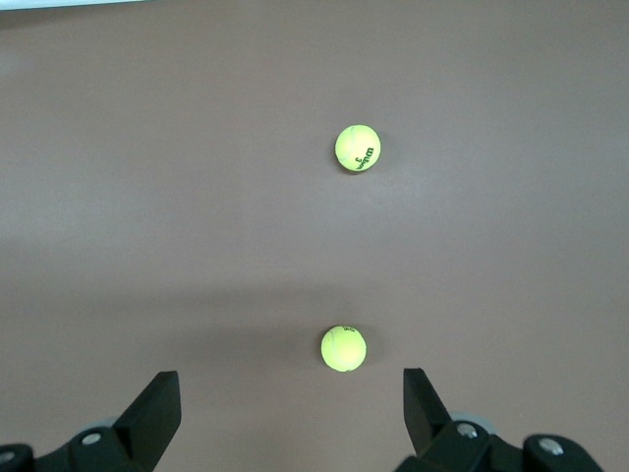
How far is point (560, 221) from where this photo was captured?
23.20 inches

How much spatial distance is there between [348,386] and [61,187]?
57.3cm

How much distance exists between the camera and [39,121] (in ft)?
2.036

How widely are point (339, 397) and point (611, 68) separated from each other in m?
0.666

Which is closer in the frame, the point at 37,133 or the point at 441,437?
the point at 441,437

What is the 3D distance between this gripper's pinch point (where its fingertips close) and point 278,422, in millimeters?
520

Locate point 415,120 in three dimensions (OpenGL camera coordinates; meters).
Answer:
(0.154, 0.184, -0.595)

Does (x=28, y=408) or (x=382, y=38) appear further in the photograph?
(x=28, y=408)

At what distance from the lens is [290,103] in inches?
23.72

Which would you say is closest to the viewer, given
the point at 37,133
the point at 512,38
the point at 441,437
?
the point at 441,437

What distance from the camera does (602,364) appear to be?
0.594m

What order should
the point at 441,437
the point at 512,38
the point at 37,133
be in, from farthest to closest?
1. the point at 37,133
2. the point at 512,38
3. the point at 441,437

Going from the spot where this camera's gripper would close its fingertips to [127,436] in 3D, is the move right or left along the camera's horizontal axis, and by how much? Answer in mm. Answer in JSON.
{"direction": "left", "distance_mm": 46}

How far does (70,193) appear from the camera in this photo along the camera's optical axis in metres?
0.622

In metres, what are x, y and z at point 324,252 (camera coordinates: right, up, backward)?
(0.012, -0.023, -0.608)

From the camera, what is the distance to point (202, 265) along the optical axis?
61.6 cm

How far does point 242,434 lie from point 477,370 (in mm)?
396

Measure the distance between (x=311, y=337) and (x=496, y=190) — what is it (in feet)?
1.230

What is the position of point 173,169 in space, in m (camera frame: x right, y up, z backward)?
(-0.232, 0.110, -0.614)

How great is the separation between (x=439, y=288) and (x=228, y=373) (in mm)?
368

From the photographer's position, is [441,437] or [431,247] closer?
[441,437]

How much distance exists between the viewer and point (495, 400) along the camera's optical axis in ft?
1.979

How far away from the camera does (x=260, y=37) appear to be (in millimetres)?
601

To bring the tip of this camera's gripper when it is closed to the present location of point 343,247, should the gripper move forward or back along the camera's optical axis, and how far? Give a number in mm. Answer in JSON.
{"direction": "forward", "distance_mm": 443}

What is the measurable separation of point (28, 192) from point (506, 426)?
2.851 feet

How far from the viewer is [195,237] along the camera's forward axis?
61.5 centimetres

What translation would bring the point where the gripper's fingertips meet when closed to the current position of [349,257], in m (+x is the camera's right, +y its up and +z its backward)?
(0.062, 0.029, -0.443)
